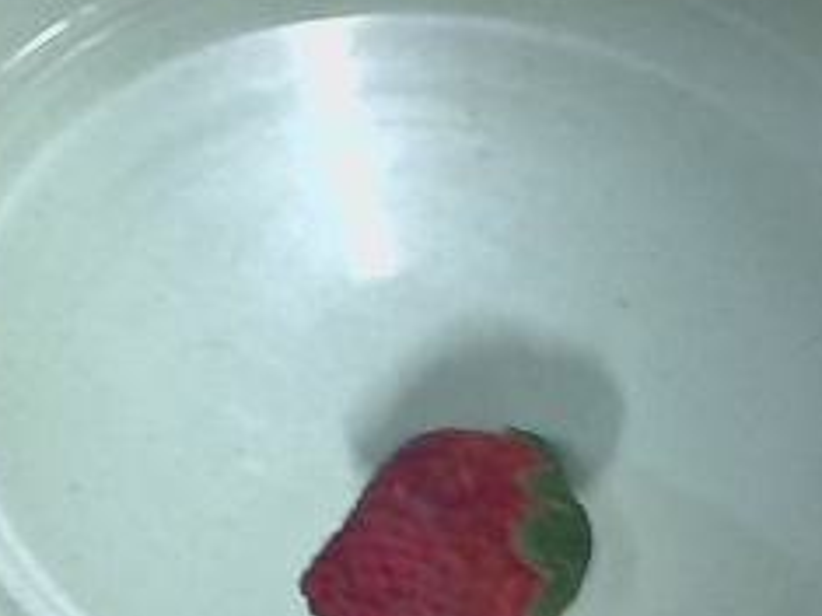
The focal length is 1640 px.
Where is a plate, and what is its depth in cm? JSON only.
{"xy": [260, 169], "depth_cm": 21.0}
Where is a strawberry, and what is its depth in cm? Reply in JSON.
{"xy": [463, 547], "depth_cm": 21.2}
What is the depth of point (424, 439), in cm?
22.5
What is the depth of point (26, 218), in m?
0.218
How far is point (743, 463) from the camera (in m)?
0.225
